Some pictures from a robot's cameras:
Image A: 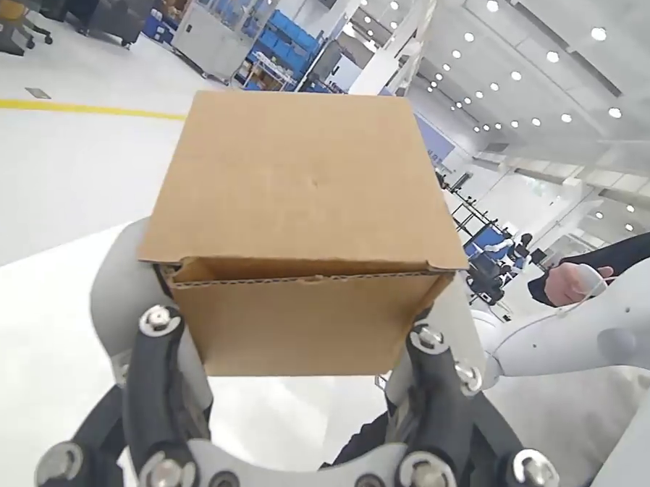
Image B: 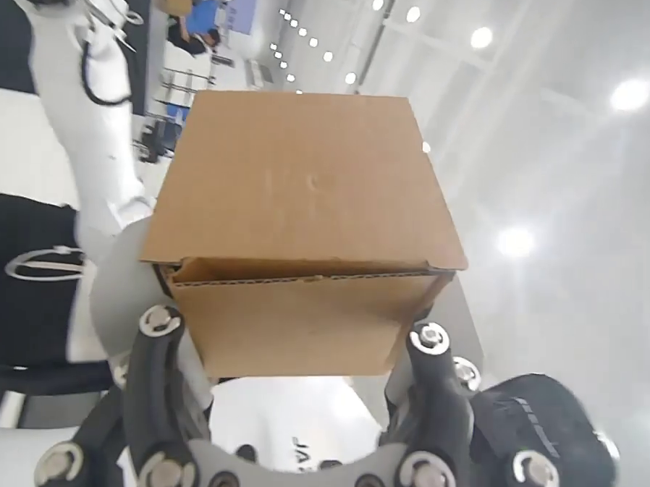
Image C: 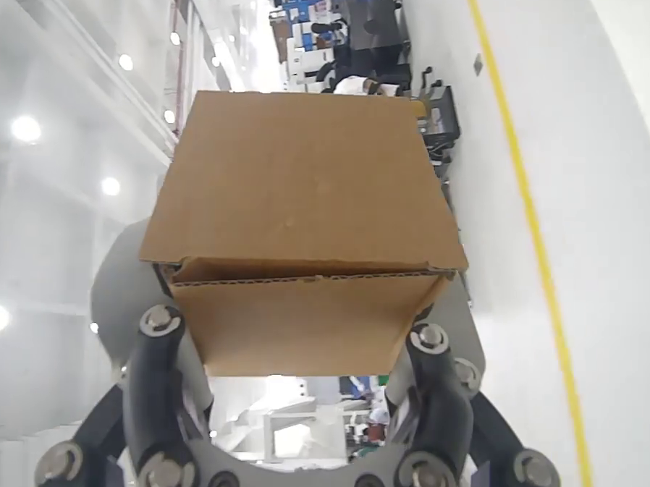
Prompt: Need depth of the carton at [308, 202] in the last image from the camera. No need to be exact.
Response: about 4 inches

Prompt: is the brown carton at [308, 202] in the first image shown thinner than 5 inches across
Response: yes

